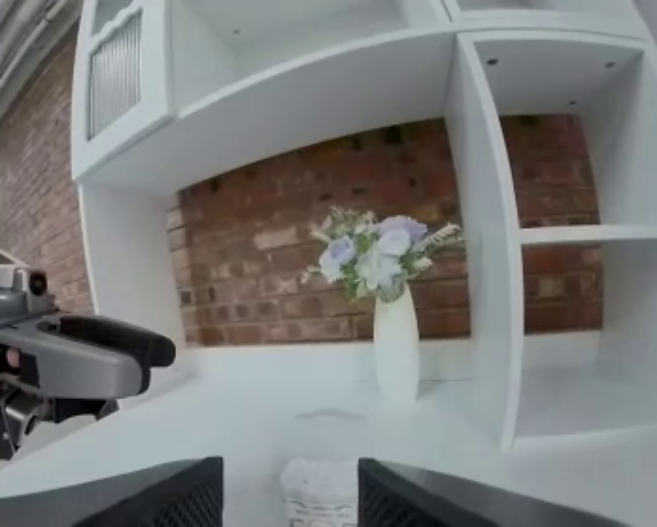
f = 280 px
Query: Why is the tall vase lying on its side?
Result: The vase isn't lying on its side; it is standing upright with flowers in it.
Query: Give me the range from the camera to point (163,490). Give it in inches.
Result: 1.9 inches
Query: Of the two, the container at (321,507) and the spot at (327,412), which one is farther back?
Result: the spot at (327,412)
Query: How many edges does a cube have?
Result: Twelve edges
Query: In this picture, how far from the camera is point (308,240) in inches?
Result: 26.8 inches
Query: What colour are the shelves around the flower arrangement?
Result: The shelves are white.
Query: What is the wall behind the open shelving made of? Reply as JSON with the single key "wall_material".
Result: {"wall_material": "brick"}
